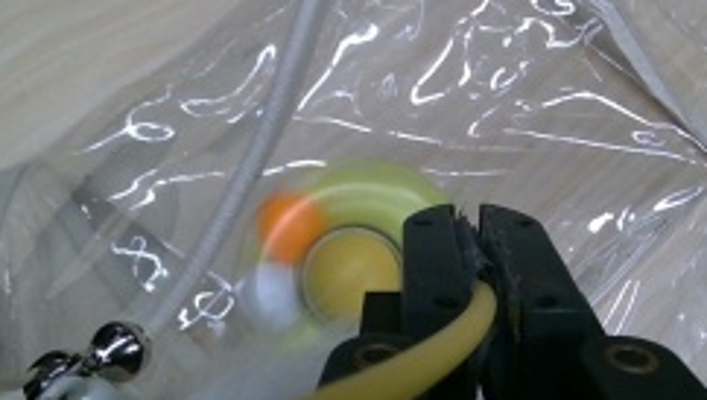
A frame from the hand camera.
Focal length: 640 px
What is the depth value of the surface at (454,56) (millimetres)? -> Roughly 300 millimetres.
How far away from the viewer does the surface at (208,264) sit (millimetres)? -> Roughly 275 millimetres.
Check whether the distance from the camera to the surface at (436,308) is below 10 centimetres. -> Yes.
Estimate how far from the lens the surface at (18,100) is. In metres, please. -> Roughly 0.293 metres.
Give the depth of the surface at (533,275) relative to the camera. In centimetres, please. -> Roughly 8.8 centimetres.
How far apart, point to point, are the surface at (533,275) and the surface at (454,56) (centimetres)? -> Roughly 22.7 centimetres.
